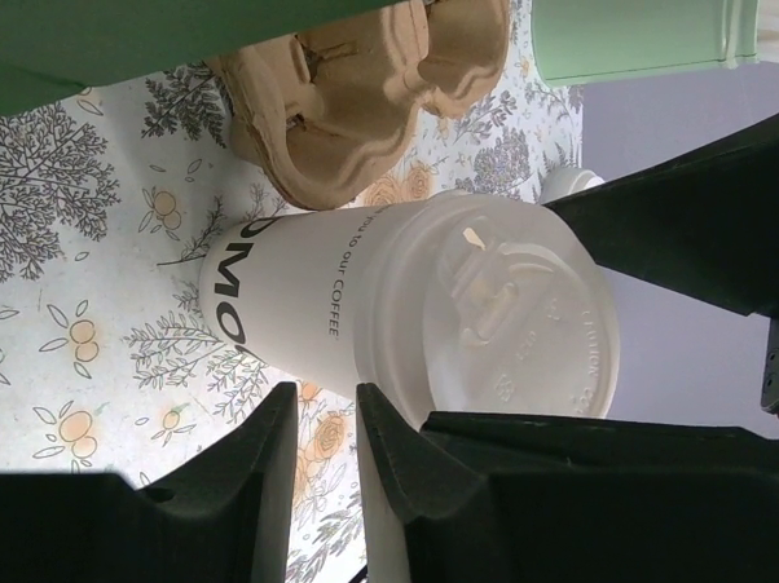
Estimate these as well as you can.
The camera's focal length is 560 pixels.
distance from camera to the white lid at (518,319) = 0.160 m.
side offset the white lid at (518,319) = 0.054 m right.
